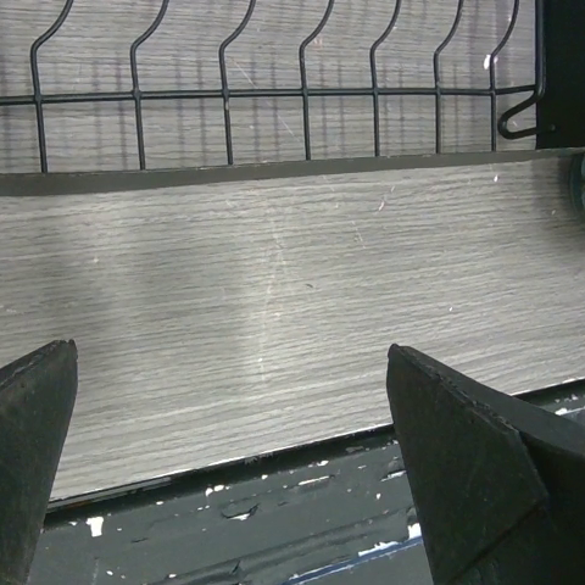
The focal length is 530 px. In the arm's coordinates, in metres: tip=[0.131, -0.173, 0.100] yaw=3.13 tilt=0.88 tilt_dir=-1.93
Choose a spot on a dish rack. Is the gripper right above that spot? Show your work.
Dish rack: pixel (574, 104)
Spot straight below the gripper: (153, 325)
Error right in the image ≈ 0.197 m
Error up in the image ≈ 0.105 m
Image right, in the arm's axes = (cos(yaw), sin(yaw)) = (cos(3.13), sin(3.13)) = (-1.000, 0.012)
Image up, in the arm's axes = (-sin(yaw), cos(yaw)) = (-0.012, -1.000)
Move = error right * image right + error up * image up = 0.197 * (-1.000, 0.012) + 0.105 * (-0.012, -1.000) = (-0.198, -0.103) m
Target = tip + move = (0.131, -0.173) + (-0.198, -0.103) = (-0.067, -0.276) m
Distance to move = sqrt((-0.198)^2 + (-0.103)^2) = 0.223 m
Lined up (within 0.02 m)? 0.223 >= 0.02, so no
